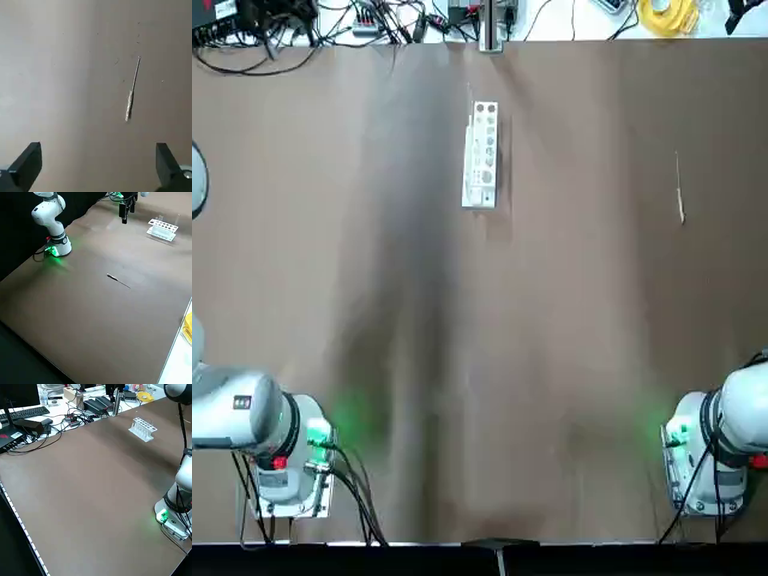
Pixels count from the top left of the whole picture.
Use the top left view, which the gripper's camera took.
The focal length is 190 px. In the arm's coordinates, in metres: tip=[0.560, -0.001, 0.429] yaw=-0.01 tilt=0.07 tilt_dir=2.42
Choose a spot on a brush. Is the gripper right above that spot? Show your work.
Brush: pixel (130, 102)
Spot straight below the gripper: (116, 85)
Gap right in the image ~ 0.041 m
Gap up in the image ~ -0.052 m
Image right, in the arm's axes = (cos(yaw), sin(yaw)) = (cos(-0.01), sin(-0.01)) = (1.000, -0.010)
Image up, in the arm's axes = (-sin(yaw), cos(yaw)) = (0.010, 1.000)
Move = gap right * image right + gap up * image up = 0.041 * (1.000, -0.010) + (-0.052) * (0.010, 1.000) = (0.040, -0.052) m
New position = tip + move = (0.560, -0.001) + (0.040, -0.052) = (0.600, -0.053) m
Distance to move = sqrt(0.040**2 + (-0.052)**2) = 0.066 m
Lined up (within 0.02 m)? 0.066 >= 0.02, so no
